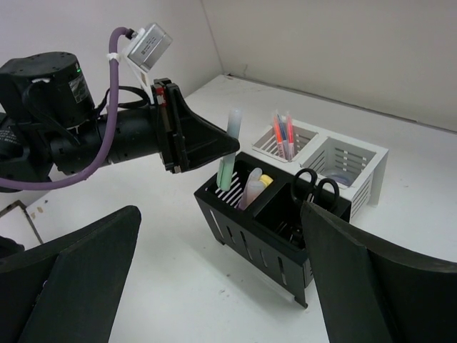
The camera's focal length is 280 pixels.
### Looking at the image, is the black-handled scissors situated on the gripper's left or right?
Right.

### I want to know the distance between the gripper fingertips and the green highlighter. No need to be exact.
9 inches.

